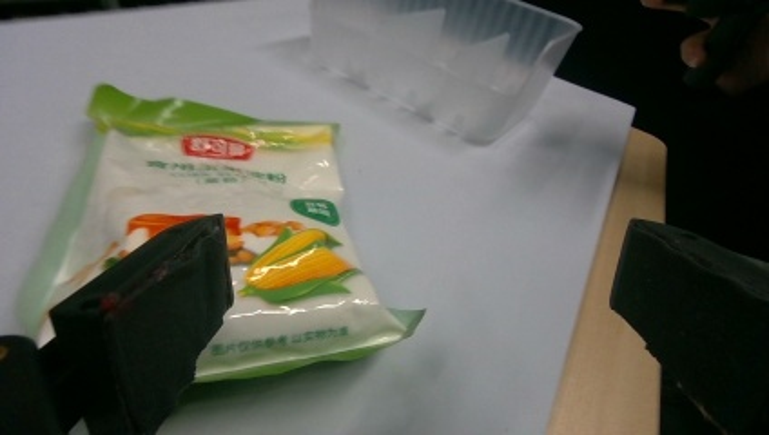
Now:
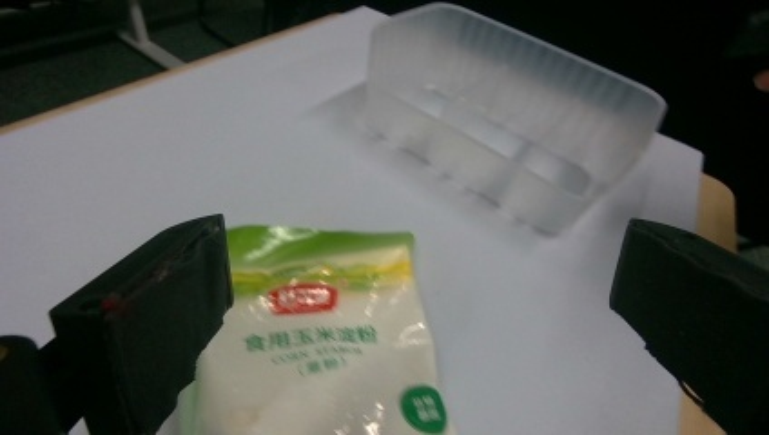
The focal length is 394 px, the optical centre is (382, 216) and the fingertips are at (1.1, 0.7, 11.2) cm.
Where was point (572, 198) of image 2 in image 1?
[499, 97]
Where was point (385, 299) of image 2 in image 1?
[300, 158]
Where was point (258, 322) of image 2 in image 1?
[166, 156]
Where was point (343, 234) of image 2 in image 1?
[270, 119]
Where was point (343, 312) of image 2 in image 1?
[256, 162]
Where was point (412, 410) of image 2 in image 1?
[302, 206]
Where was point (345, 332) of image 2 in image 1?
[254, 173]
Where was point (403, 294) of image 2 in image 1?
[320, 156]
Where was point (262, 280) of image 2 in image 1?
[177, 131]
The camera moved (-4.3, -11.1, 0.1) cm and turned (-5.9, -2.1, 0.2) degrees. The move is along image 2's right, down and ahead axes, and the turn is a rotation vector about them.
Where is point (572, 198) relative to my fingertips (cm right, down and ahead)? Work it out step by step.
Match in image 1: (499, 97)
Lens distortion: small
With the camera's turn undone = (499, 97) rotated by (5.9, 2.1, -0.2) degrees = (519, 49)
Disparity in y = 49 - 198 = -149 px
Pixels from centre = 49 - 216 = -167 px
Depth = (focal length * move down - pixels from centre * move ahead) / disparity = (394 * (-11.1) - (-167) * 0.1) / (-149) = (-4373.4 - (-16.7)) / (-149) = -4356.7 / (-149) = 29.2 cm
Right of the camera = (x - centre x) * depth / focal length = (572 - 382) * 29.2 / 394 = 14.1 cm
Down from the camera = (y - centre y) * depth / focal length = (198 - 216) * 29.2 / 394 = -1.3 cm
Offset = (right, down, depth) - fingertips = (14.1, -1.3, 29.2) - (1.1, 0.7, 11.2) = (13.0, -2.0, 18.0) cm
Would the fingertips close on that exact spot? no
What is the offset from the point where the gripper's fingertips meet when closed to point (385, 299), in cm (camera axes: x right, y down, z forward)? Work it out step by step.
Match in image 1: (300, 158)
Lens distortion: small
With the camera's turn undone = (300, 158) rotated by (5.9, 2.1, -0.2) degrees = (313, 117)
Disparity in y = 117 - 299 = -182 px
Pixels from centre = 117 - 216 = -99 px
Depth = (focal length * move down - pixels from centre * move ahead) / disparity = (394 * (-11.1) - (-99) * 0.1) / (-182) = (-4373.4 - (-9.9)) / (-182) = -4363.5 / (-182) = 24.0 cm
Right of the camera = (x - centre x) * depth / focal length = (385 - 382) * 24.0 / 394 = 0.2 cm
Down from the camera = (y - centre y) * depth / focal length = (299 - 216) * 24.0 / 394 = 5.1 cm
Offset = (right, down, depth) - fingertips = (0.2, 5.1, 24.0) - (1.1, 0.7, 11.2) = (-0.9, 4.4, 12.8) cm
Would the fingertips close on that exact spot? no
